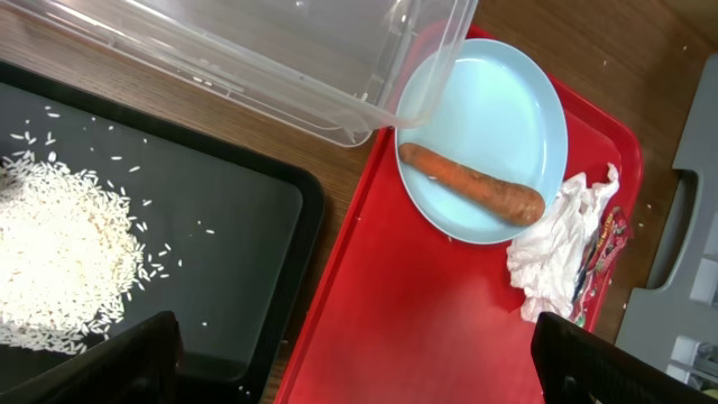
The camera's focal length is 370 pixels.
(1) How far would I have to move to get from the spot at pixel 521,296 to the spot at pixel 663,111 in a straight line?
(A) 44.3 cm (B) 29.2 cm (C) 19.2 cm (D) 67.1 cm
Solution: B
(2) Nearer to camera: the spot at pixel 21,101, or the spot at pixel 663,111?
(A) the spot at pixel 663,111 (B) the spot at pixel 21,101
Solution: B
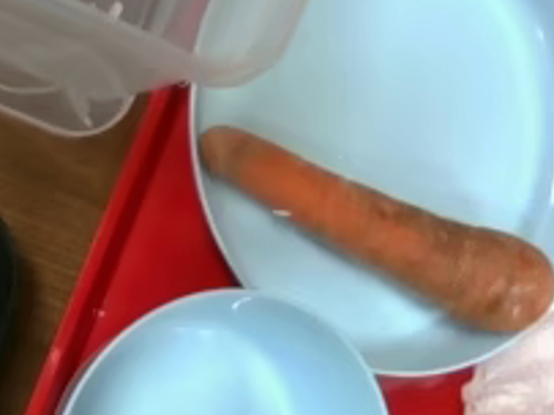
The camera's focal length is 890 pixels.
(3) How far would I have to move to get from the spot at pixel 257,266 to the spot at pixel 4,167 in a straight line?
(A) 15.7 cm (B) 9.8 cm
Solution: B
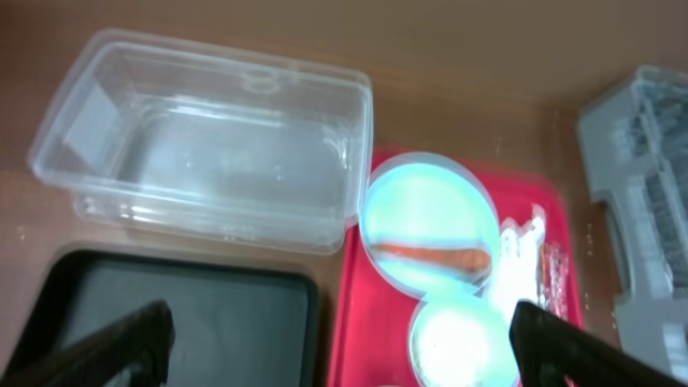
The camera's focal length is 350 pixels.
(4) How far would I have to move to get from the spot at pixel 175,66 to the spot at pixel 661,335 in a straight line?
(A) 64.7 cm (B) 32.4 cm (C) 16.3 cm (D) 8.2 cm
Solution: A
